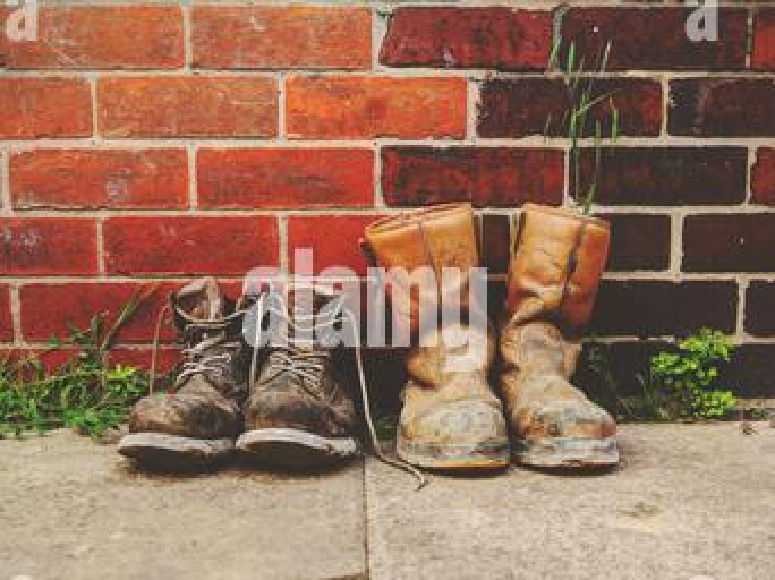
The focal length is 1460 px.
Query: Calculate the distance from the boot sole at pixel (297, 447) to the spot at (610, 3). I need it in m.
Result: 0.65 m
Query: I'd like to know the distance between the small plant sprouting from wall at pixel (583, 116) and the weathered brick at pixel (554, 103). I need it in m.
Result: 0.04 m
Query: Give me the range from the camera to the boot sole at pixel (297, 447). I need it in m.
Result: 1.50 m
